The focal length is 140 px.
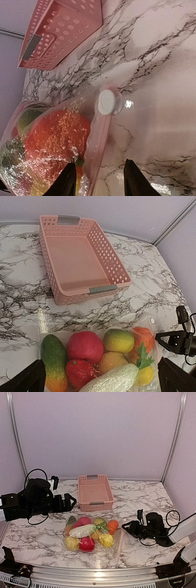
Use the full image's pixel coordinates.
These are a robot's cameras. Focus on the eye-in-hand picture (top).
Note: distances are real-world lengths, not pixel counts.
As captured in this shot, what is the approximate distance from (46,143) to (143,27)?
153 millimetres

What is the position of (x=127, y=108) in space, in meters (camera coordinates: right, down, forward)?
(0.029, 0.010, 0.134)

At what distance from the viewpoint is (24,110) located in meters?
0.185

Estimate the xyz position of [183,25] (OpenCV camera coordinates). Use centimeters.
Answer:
(7.3, -6.2, 9.5)

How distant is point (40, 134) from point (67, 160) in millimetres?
37

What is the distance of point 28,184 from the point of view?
122 millimetres

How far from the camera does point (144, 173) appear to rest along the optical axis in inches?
4.19

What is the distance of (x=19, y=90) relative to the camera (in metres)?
0.731

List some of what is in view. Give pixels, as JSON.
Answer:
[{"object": "white slider", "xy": [107, 101]}]

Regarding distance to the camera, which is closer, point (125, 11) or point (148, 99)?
point (148, 99)

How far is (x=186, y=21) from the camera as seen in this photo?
92 millimetres

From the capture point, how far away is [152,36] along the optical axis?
0.393ft

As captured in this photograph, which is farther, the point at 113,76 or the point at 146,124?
the point at 113,76

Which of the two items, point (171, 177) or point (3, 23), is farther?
point (3, 23)

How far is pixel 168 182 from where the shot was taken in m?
0.087

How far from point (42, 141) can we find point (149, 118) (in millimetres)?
102

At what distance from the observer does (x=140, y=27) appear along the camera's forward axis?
0.132 m

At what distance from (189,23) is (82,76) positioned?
0.524ft
